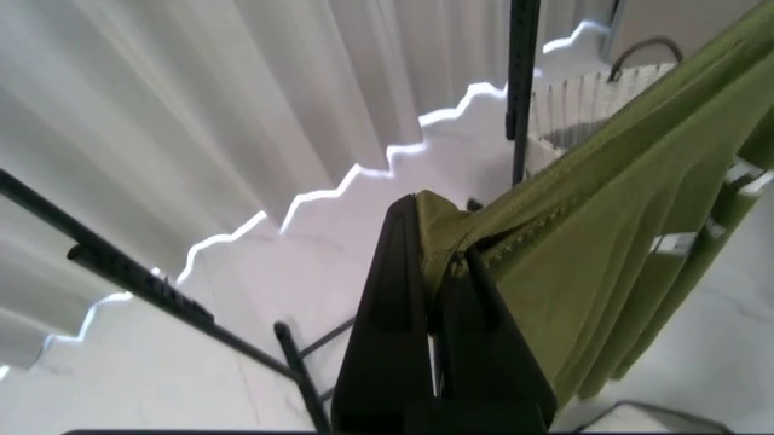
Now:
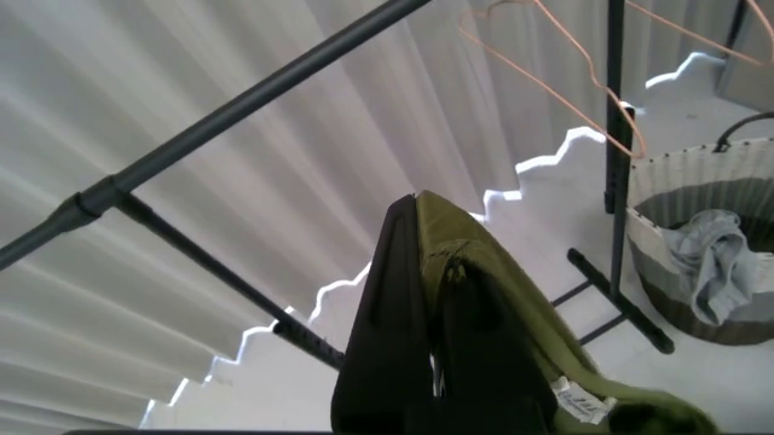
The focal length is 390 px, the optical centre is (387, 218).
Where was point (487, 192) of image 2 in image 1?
[391, 146]
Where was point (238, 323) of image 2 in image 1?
[85, 291]
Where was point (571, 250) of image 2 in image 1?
[470, 200]
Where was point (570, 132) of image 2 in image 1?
[471, 87]
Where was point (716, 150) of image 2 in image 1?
[610, 79]
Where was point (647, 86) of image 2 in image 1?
[545, 51]
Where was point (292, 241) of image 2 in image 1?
[152, 183]
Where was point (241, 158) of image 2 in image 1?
[67, 57]
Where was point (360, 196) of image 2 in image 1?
[241, 132]
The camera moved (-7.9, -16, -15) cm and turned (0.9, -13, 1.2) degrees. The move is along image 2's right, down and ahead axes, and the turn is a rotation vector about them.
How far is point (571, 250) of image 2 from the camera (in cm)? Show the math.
Same point in image 1: (470, 200)
Lens distortion: small
Without the rotation = (470, 200) rotated by (-0.9, 13, -1.2) degrees = (569, 202)
Shift in y = 202 - 250 = -48 px
Pixels from centre = 202 - 218 = -16 px
Depth = (focal length · move down - pixels from centre · move ahead) / shift = (390 · (-16) - (-16) · (-15)) / (-48) = (-6240 - 240) / (-48) = -6480 / (-48) = 135.0 cm
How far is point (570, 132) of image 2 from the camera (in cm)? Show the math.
Same point in image 1: (471, 87)
Lens distortion: small
Without the rotation = (471, 87) rotated by (-0.9, 13, -1.2) degrees = (566, 81)
Shift in y = 81 - 132 = -51 px
Pixels from centre = 81 - 218 = -137 px
Depth = (focal length · move down - pixels from centre · move ahead) / shift = (390 · (-16) - (-137) · (-15)) / (-51) = (-6240 - 2055) / (-51) = -8295 / (-51) = 162.6 cm
